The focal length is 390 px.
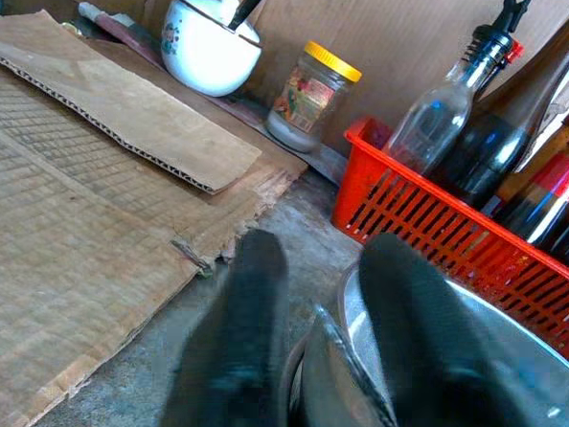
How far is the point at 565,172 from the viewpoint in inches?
12.79

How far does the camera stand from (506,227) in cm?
34.6

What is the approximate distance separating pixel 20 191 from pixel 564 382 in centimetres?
27.5

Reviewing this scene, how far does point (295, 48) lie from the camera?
53.5cm

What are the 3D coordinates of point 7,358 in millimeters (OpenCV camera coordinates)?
(-82, 43, 115)

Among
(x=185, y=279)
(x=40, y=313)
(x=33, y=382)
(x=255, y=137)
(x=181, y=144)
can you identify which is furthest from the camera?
(x=255, y=137)

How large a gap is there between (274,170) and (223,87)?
16.8cm

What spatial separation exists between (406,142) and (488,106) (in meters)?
0.09

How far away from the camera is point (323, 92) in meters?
0.45

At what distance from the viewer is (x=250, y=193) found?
0.30m

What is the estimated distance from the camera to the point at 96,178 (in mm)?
219

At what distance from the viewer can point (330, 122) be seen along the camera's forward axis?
1.601 feet

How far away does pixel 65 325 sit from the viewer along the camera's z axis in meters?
0.14

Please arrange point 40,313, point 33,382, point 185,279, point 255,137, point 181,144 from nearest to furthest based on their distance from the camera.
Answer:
point 33,382 → point 40,313 → point 185,279 → point 181,144 → point 255,137

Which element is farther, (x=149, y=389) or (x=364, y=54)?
(x=364, y=54)

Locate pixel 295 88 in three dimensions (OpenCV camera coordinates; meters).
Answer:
(0.013, -0.148, 0.460)

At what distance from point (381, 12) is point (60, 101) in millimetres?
398

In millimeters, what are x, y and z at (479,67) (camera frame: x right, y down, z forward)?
(163, -122, 321)

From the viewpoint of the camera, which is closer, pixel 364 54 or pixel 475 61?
pixel 475 61

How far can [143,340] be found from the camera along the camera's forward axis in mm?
154

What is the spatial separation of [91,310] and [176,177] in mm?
136

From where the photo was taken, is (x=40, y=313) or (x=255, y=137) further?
(x=255, y=137)

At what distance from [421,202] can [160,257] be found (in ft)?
0.73
